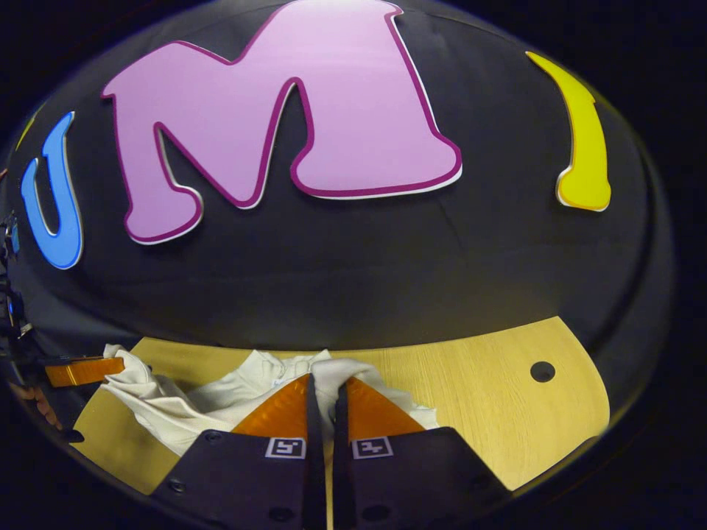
### Calculate the distance from the spot at (192, 318) to the spot at (342, 327). I need it in m. Just the number.
0.265

### Which is nearest the camera out of the spot at (231, 237) and the spot at (311, 336)?
spot at (231, 237)

### Let me know the depth of the spot at (247, 364). I need it in m. Just the number.
0.389

### How far off is the spot at (342, 327) from whoever took this picture? I need it in m. Just the number.
0.358

### Who is nearer to the camera, the spot at (247, 439) or the spot at (192, 318)?
spot at (247, 439)

